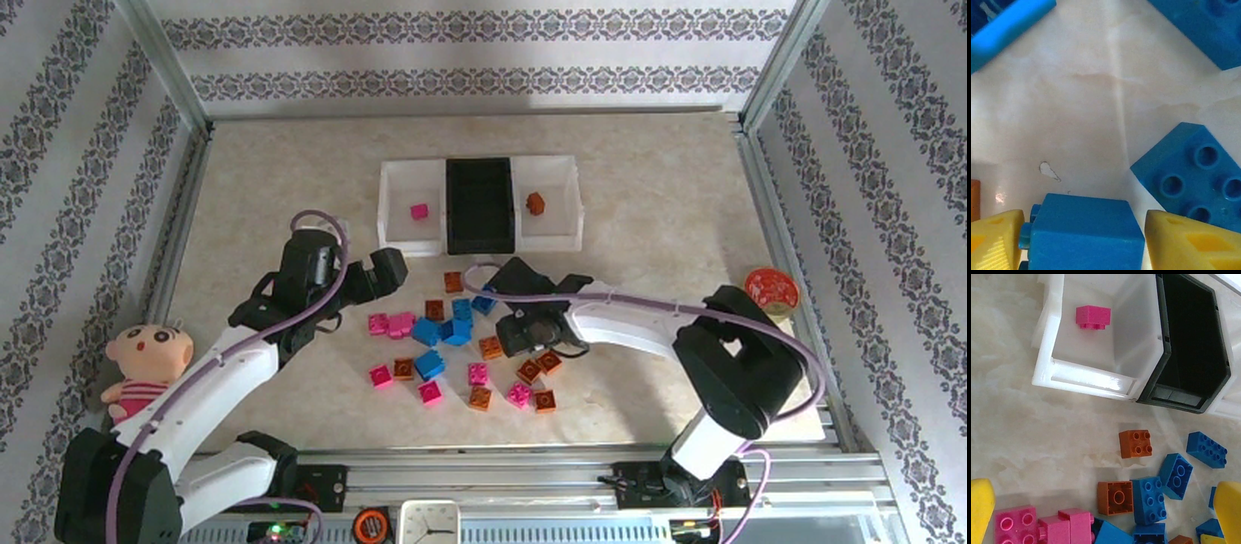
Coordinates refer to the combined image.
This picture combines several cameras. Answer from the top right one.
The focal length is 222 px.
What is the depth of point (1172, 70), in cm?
9.6
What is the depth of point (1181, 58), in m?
0.10
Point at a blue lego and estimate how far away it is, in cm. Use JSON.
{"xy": [1084, 219], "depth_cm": 8.1}
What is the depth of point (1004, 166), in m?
0.10
